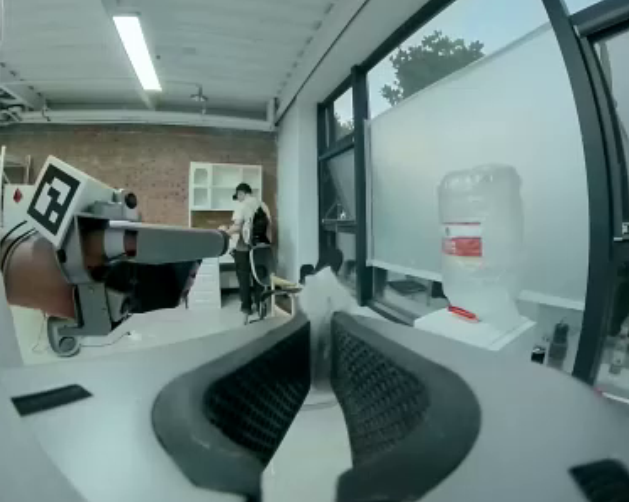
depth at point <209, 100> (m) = 3.098
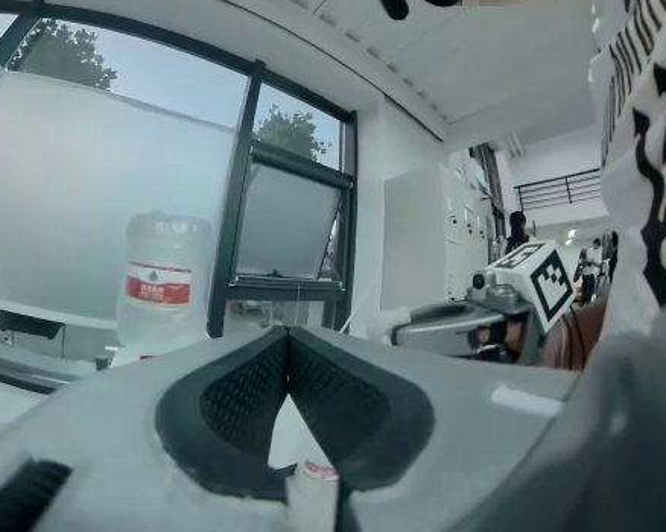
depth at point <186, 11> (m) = 0.634
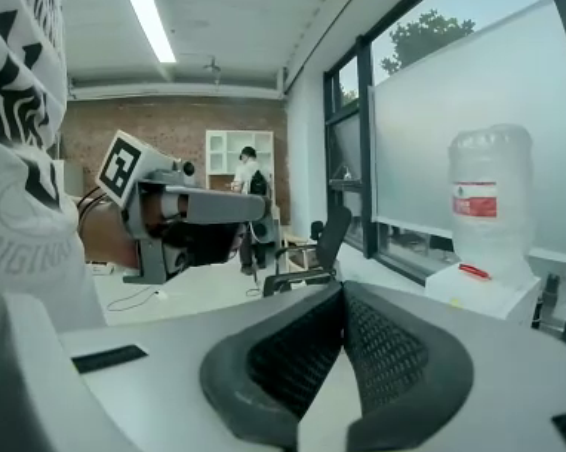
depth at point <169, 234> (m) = 0.265
